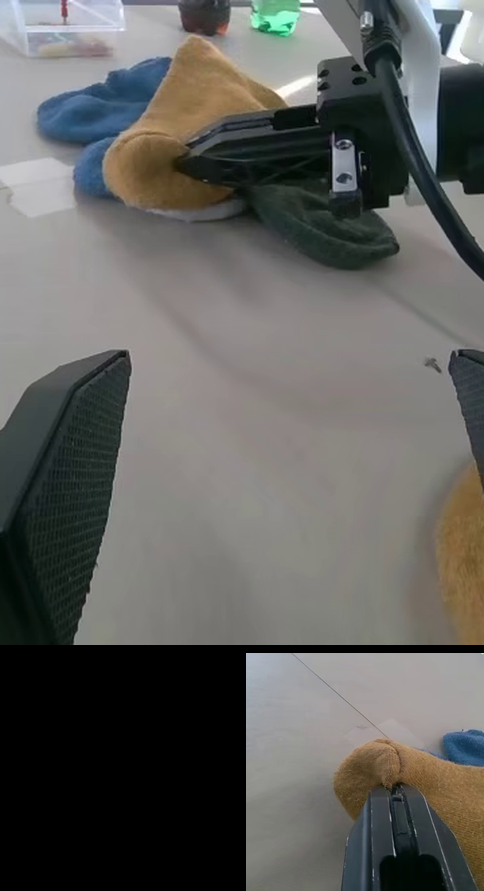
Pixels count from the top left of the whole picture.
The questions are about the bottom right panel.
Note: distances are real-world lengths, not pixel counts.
Operator: Please determine how far apart the spot at pixel [374, 788] and the spot at pixel [321, 820] are. Use a full sentence.
Robot: In the real scene, the spot at pixel [374, 788] and the spot at pixel [321, 820] are separated by 4.5 cm, point to point.
Operator: quick q: the mustard sock at [458, 784] farther from cam than the spot at pixel [407, 811]? (Y/N)
Robot: Y
Operator: Distance, the spot at pixel [416, 762] to the spot at pixel [264, 793]? Use a full sentence.
Robot: The spot at pixel [416, 762] and the spot at pixel [264, 793] are 8.7 cm apart.
Operator: If I'm looking through this camera, how far away is the spot at pixel [264, 793]? Use a full sentence.
Robot: Relative to the camera, the spot at pixel [264, 793] sits at a depth of 12.3 cm.
Operator: What distance is the spot at pixel [321, 820] from the camera at? Tell me briefly.
Robot: The depth of the spot at pixel [321, 820] is 12.1 cm.
